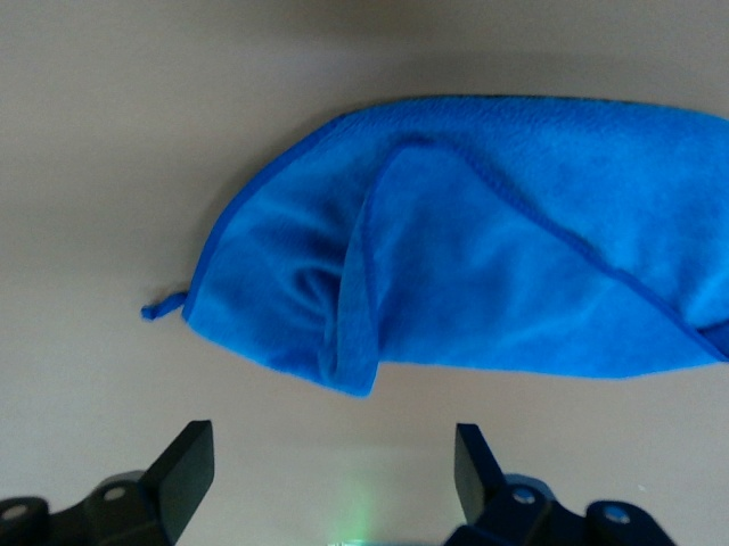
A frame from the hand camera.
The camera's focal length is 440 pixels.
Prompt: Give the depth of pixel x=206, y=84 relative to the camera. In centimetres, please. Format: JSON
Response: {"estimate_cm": 17.4}

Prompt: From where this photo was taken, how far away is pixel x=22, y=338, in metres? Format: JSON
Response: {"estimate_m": 0.277}

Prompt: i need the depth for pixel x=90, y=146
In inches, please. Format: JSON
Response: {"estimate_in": 7.6}

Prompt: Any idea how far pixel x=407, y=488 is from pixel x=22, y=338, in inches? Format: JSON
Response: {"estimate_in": 12.4}

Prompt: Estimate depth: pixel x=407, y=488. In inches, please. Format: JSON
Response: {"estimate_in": 15.2}

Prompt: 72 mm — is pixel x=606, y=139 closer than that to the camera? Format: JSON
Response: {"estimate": false}

